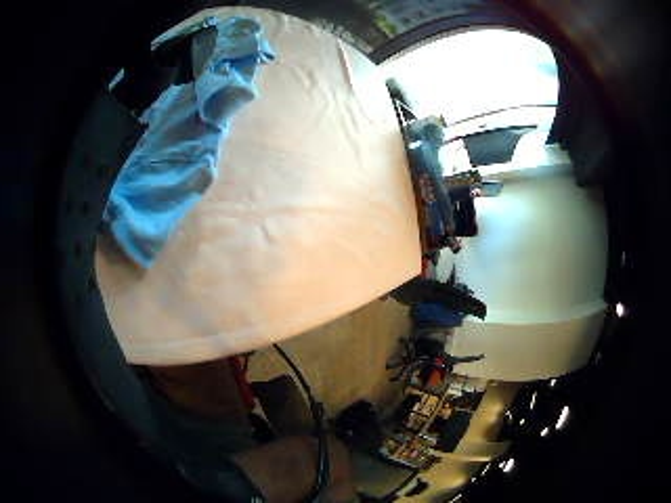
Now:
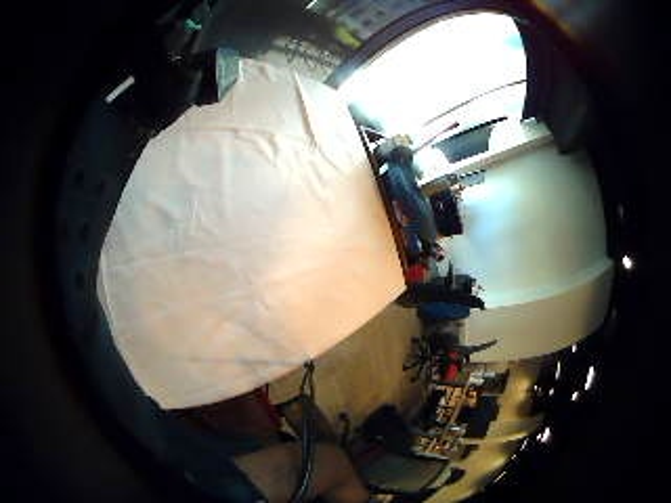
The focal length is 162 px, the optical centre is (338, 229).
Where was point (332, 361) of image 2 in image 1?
[317, 346]
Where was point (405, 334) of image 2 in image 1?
[394, 332]
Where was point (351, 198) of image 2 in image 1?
[382, 154]
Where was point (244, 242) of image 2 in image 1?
[258, 150]
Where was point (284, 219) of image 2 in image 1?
[310, 144]
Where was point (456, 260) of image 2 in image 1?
[457, 269]
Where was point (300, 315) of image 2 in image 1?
[309, 263]
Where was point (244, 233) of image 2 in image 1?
[261, 142]
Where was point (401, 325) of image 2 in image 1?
[391, 322]
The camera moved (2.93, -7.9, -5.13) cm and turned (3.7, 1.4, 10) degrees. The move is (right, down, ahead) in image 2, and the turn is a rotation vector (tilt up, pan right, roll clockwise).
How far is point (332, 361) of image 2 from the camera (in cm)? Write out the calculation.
Match in image 1: (317, 346)
Lens distortion: too large to triangulate
Estimated depth: about 107.7 cm
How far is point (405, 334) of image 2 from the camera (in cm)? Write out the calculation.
Match in image 1: (394, 332)
Lens distortion: too large to triangulate
Estimated depth: about 179.7 cm
